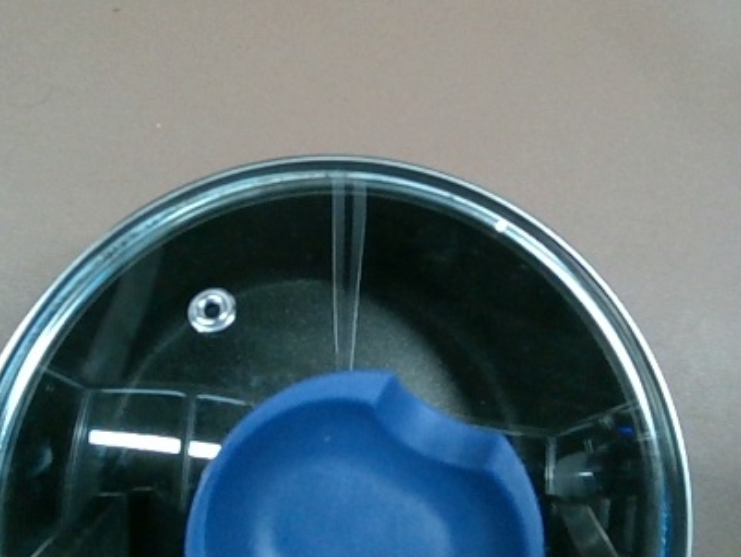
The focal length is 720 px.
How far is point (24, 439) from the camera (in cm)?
16.3
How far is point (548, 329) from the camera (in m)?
0.200
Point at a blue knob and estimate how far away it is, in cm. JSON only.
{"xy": [367, 543], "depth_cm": 12.5}
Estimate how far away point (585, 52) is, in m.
0.298
